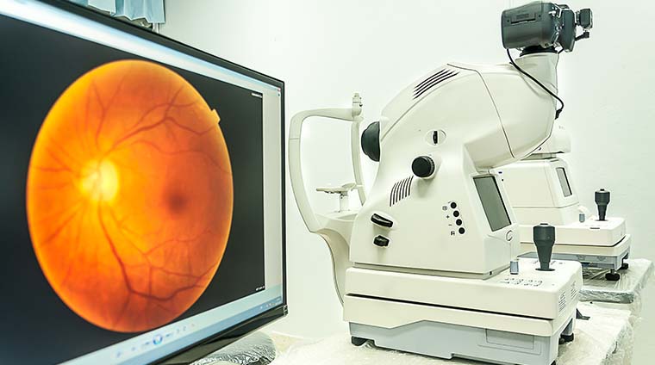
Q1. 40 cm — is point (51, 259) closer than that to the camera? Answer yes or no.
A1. No.

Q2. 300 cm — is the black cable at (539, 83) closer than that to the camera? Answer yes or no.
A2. Yes.

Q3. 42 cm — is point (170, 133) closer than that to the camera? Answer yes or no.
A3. No.

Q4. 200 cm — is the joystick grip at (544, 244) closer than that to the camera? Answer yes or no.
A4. Yes.

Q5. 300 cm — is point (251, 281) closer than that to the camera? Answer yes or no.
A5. Yes.

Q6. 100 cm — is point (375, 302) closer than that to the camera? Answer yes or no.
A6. No.

